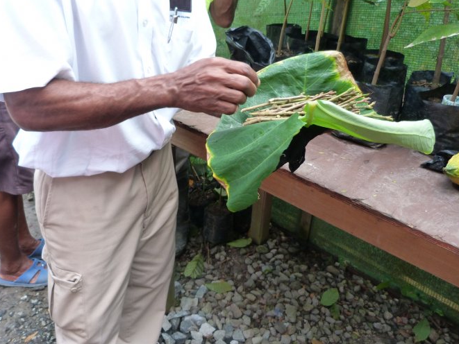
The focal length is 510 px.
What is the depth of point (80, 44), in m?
0.908
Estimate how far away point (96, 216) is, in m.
1.037
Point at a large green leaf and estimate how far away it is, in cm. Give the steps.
Position in the image: (273, 136)
Opposite edges: (209, 155), (428, 122)
Size in pixels = √((428 − 209)² + (155 − 122)²) = 221 px
Actual size ≈ 36.7 cm
Distance = focal length × actual size ÷ size in pixels = 510 × 36.7 ÷ 221 = 84.7 cm
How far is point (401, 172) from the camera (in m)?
1.196
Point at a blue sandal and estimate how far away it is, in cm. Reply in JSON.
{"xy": [28, 277], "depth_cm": 171.1}
